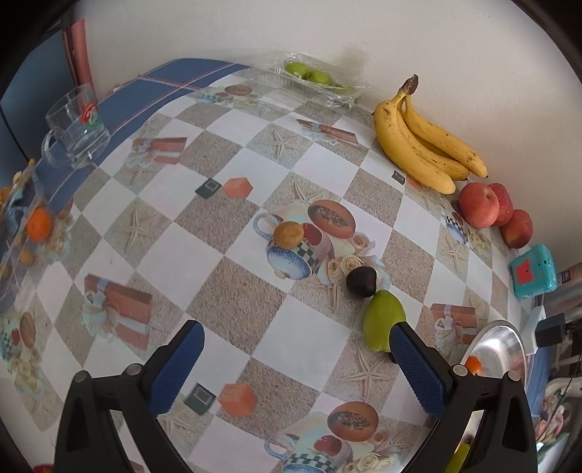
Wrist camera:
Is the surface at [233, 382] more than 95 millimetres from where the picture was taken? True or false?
True.
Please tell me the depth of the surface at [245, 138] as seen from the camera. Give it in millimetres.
I'd say 252 millimetres.
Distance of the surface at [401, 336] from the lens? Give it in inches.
Depth: 3.7 inches.
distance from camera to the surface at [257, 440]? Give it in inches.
5.4 inches, roughly.
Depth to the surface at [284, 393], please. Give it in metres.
Somewhere near 0.160 metres.
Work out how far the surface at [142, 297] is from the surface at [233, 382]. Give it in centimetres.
11.0 centimetres or so.
